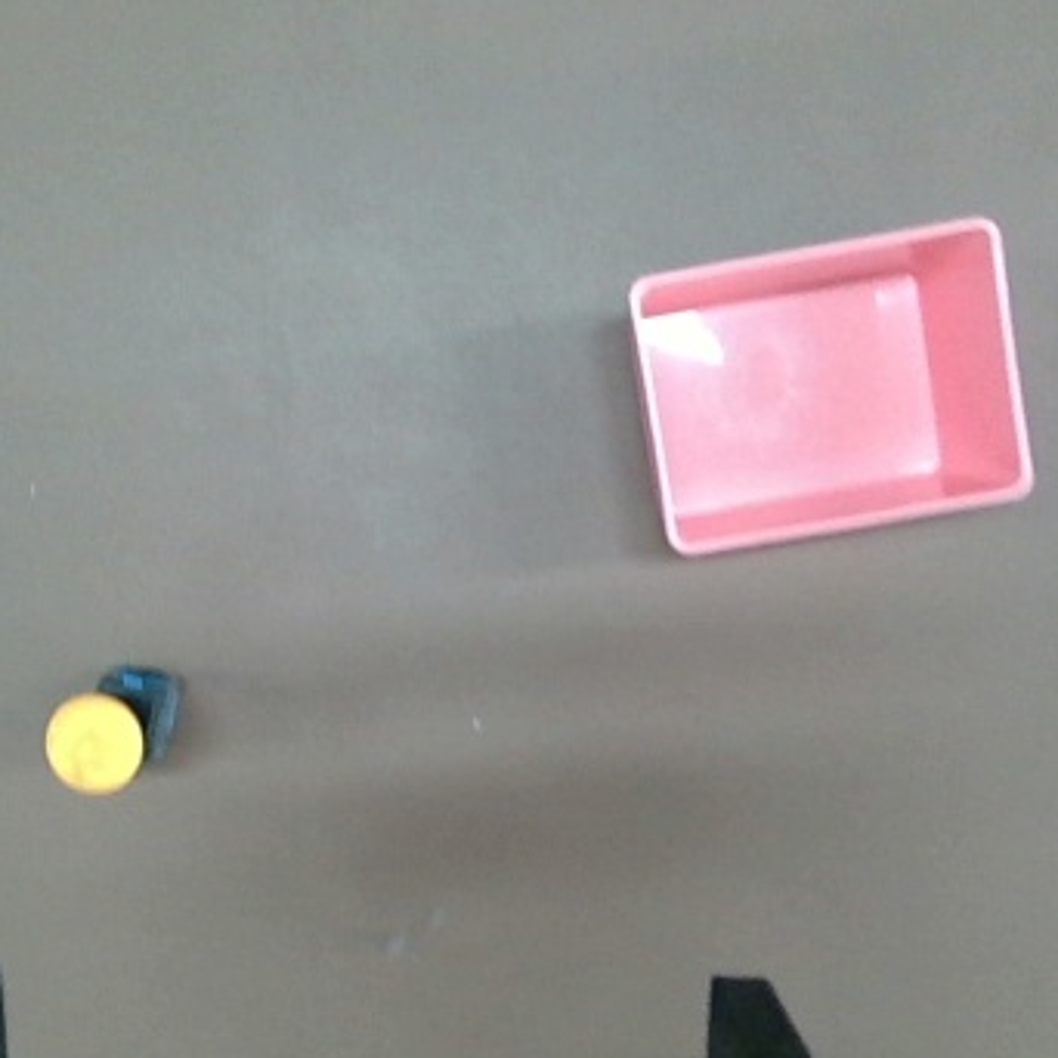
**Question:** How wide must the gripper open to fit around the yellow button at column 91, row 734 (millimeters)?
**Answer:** approximately 38mm

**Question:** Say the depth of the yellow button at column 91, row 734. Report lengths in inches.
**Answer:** approximately 18.1in

